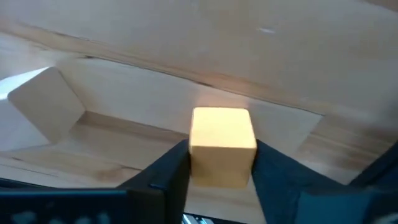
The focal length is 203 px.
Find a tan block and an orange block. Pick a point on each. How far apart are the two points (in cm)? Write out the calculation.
Tan block: at (47, 112), depth ≈ 9.3 cm
Orange block: at (221, 146), depth ≈ 8.8 cm
Gap across the image ≈ 8.2 cm
Depth gap = 9.3 − 8.8 = 0.5 cm
Total distance = √(gap across the image² + depth gap²) = √(8.2² + 0.5²) = 8.2 cm
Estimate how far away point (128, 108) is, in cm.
11.6
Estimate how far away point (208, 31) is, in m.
0.09
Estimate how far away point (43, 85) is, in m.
0.09
